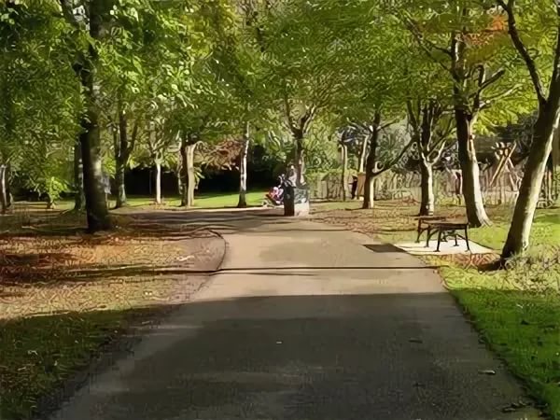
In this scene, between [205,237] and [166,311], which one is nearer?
[166,311]

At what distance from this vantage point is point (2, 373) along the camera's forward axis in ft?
20.9

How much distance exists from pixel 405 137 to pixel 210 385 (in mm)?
35608

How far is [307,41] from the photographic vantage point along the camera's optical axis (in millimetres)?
22516

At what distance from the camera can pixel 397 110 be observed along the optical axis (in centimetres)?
2603

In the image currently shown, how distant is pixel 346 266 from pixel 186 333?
548 cm

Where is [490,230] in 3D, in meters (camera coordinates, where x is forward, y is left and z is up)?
(18.66, -5.14, -0.49)

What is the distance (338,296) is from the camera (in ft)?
33.4

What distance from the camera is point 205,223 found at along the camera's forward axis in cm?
2383

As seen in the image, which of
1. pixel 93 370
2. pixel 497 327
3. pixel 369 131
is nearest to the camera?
pixel 93 370

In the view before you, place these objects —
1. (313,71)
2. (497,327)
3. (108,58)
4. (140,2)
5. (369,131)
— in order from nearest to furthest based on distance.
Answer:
(497,327)
(140,2)
(108,58)
(313,71)
(369,131)

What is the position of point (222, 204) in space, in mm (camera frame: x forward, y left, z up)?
(38031, 2857, 255)

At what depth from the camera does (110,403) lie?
5.48 metres

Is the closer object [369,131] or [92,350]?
[92,350]

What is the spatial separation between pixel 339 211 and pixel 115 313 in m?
19.3

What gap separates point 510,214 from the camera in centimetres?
2350

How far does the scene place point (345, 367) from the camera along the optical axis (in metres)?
6.45

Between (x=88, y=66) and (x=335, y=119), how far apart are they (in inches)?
647

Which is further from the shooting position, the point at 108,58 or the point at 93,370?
the point at 108,58

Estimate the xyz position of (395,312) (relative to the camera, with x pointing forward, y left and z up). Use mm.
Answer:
(9000, -1358, -1204)

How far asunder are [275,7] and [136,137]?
13.4 metres

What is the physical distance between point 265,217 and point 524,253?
14037 mm

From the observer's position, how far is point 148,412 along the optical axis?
5297mm
